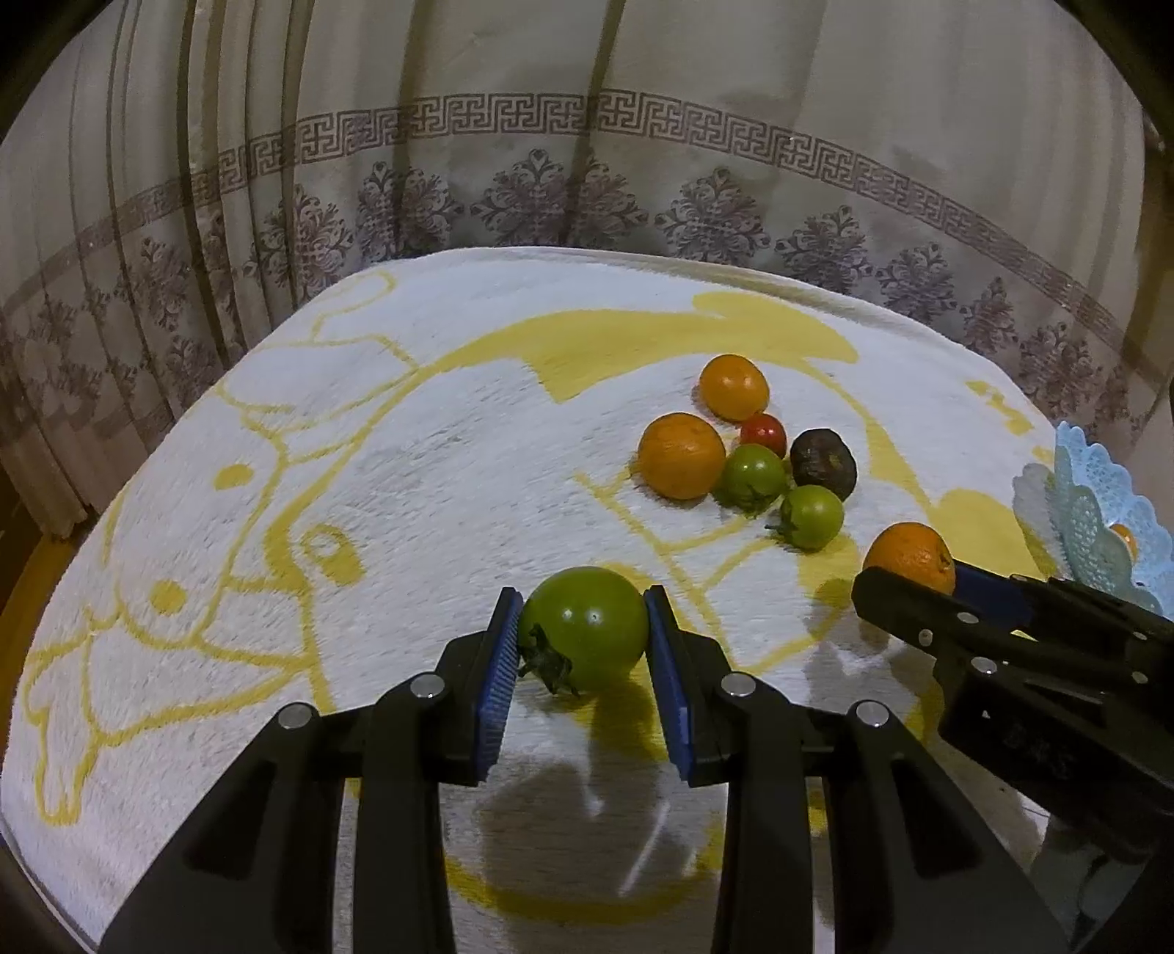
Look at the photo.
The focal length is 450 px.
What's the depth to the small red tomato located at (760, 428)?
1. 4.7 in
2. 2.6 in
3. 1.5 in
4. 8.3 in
4
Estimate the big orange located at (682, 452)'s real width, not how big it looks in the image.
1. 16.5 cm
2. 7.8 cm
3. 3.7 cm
3
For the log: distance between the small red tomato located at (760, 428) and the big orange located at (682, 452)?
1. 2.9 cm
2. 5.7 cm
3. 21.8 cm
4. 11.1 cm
2
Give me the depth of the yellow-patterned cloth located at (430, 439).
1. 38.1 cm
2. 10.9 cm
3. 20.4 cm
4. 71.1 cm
3
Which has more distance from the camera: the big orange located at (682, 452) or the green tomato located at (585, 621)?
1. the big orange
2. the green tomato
1
